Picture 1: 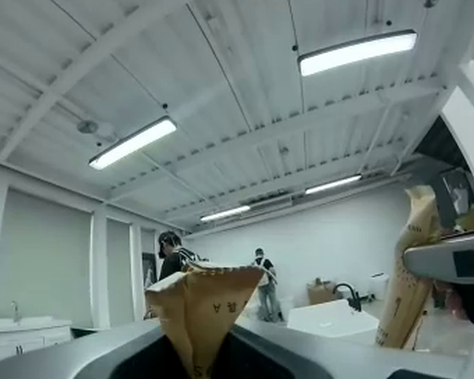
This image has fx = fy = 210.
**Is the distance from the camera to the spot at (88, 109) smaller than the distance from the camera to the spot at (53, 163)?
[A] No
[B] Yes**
B

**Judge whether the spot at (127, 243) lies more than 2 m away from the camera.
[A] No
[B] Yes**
B

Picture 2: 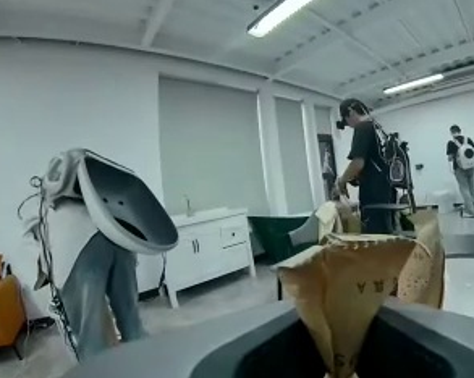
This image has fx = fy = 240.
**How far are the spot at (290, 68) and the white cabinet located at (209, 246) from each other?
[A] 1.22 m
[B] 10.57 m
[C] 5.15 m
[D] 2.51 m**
D

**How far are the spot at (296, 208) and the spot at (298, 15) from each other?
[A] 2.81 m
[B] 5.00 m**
A

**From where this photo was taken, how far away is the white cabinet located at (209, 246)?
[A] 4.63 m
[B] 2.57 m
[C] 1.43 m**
B

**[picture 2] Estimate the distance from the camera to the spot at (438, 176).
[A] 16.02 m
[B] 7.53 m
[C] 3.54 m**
C

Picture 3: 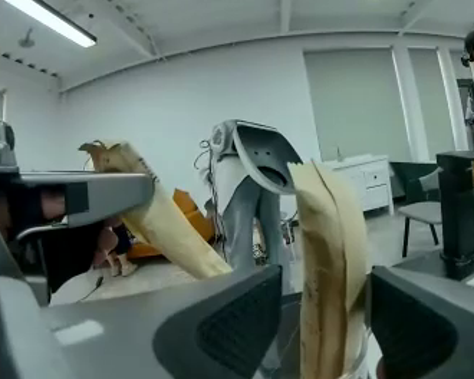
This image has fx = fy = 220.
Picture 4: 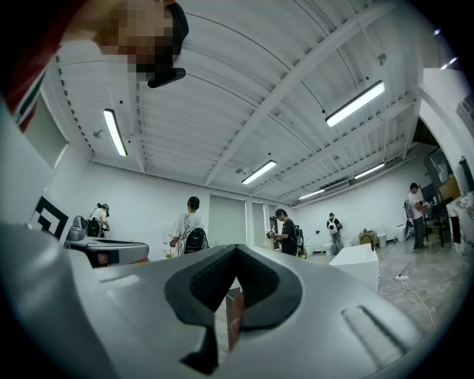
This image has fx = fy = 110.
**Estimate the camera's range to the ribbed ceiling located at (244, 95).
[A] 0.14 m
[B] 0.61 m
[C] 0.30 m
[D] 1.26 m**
D

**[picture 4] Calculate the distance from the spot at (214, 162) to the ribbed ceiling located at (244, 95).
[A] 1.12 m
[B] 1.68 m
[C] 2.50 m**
B

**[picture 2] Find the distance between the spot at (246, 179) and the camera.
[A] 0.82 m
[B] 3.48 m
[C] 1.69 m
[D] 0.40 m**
B

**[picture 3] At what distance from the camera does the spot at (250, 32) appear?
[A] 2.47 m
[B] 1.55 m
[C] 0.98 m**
A

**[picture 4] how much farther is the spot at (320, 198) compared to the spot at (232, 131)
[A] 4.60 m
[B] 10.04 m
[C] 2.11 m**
C

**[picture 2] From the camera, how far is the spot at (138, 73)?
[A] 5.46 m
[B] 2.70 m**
B

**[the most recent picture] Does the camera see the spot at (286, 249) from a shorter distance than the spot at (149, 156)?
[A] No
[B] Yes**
B

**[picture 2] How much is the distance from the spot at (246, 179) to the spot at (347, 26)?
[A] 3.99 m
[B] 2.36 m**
B

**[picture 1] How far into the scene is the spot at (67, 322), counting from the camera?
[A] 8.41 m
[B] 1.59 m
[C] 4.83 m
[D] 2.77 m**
B

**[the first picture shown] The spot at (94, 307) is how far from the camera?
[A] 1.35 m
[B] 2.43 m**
B

